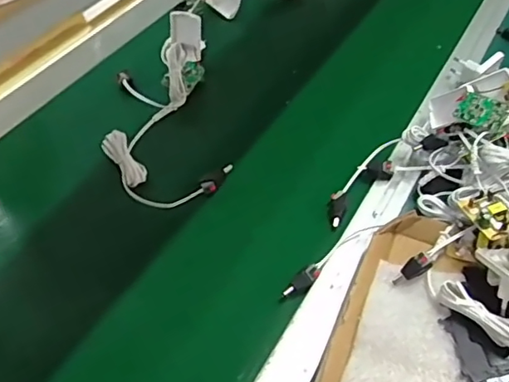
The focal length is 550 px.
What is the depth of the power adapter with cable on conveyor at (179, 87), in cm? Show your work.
Edges: (172, 11), (212, 193)
Real size ≈ 21.1 cm
Apparent size = √((212 − 172)² + (193 − 11)²) = 186 px
Depth = focal length × real size ÷ apparent size = 550 × 21.1 ÷ 186 = 62.4 cm
